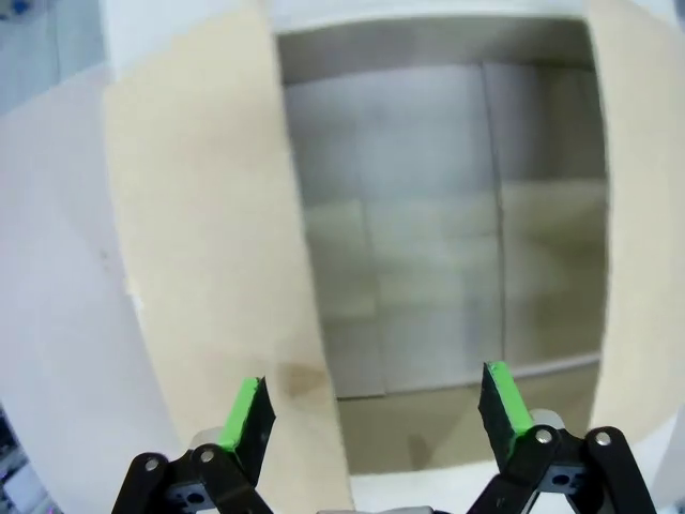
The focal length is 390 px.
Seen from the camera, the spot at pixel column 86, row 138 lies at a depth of 28.3 cm.
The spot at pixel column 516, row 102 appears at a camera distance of 25.2 cm.
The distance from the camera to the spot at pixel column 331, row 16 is 16.4 cm.
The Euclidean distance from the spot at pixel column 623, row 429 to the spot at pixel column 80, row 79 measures 48.8 cm.
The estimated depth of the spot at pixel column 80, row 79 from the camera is 27.1 cm.
